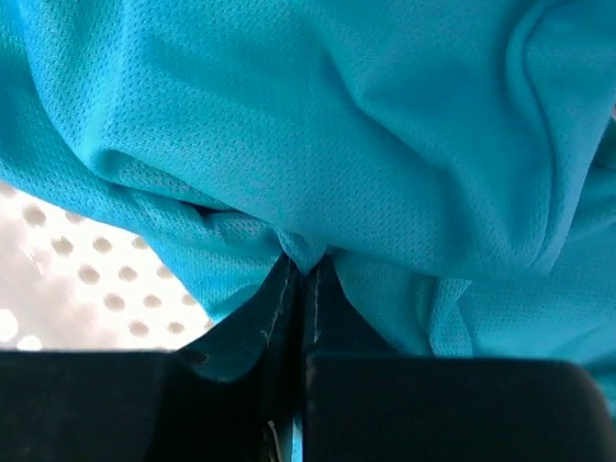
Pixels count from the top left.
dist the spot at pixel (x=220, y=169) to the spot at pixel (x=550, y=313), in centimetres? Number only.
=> 9.9
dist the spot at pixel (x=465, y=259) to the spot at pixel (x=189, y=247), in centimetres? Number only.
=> 7.3
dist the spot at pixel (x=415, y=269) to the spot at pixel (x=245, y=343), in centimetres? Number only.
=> 5.9
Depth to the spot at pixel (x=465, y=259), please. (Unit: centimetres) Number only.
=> 12.4
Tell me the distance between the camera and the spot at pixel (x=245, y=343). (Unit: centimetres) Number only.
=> 8.4
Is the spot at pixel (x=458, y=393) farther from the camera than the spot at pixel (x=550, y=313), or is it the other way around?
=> spot at pixel (x=550, y=313)
